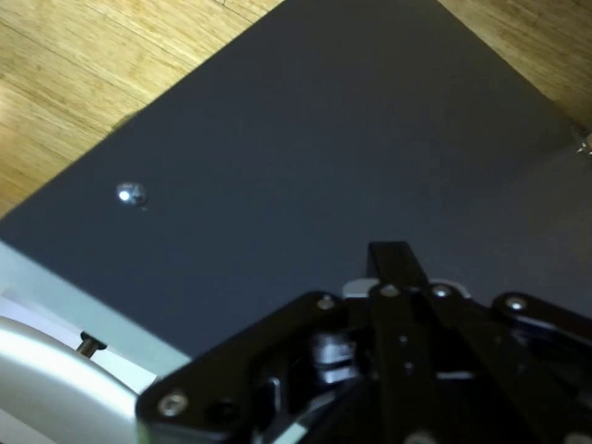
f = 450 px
Figure out whether the spot at pixel (221, 26) or the spot at pixel (61, 151) is nearer the camera. the spot at pixel (221, 26)
Between the spot at pixel (79, 132) and the spot at pixel (139, 422), which is at greater depth? the spot at pixel (79, 132)
What's the depth to the spot at pixel (394, 300)? roughly 4.8 inches
The spot at pixel (498, 374) — depth? roughly 3.4 inches
Depth estimate for the spot at pixel (402, 316), please. roughly 4.4 inches
